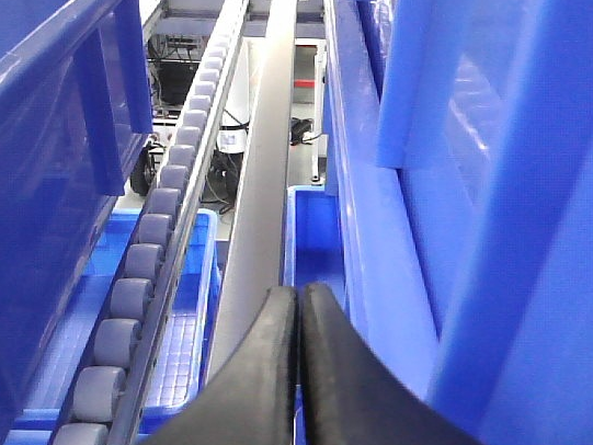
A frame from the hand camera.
Prompt: Say the depth of the metal rail @ 265,163. Tell me briefly.
Response: Approximately 50.4 centimetres.

Prompt: i need the depth for point 258,371
Answer in a sentence.
Response: It's about 8.3 centimetres away.

Prompt: Estimate depth: point 195,409. Tell me briefly.
Response: 7.4 centimetres or so.

Prompt: What is the Euclidean distance between point 386,369 and the metal rail @ 265,163? Tell me briefly.
Response: Roughly 42.8 centimetres.

Prompt: For point 95,111 and point 457,365, which is farther from the camera? Tell me briefly.
Response: Point 95,111, I'd say.

Prompt: How far away does point 386,369 sit from the point where this was shot? Tell me briefly.
Response: Close to 8.4 centimetres.

Prompt: What is the distance between the camera and point 81,217? Tell me briefly.
Response: Estimated at 37.0 centimetres.

Prompt: What's the depth of point 227,80 in this frame? Tell me briefly.
Response: Estimated at 52.8 centimetres.

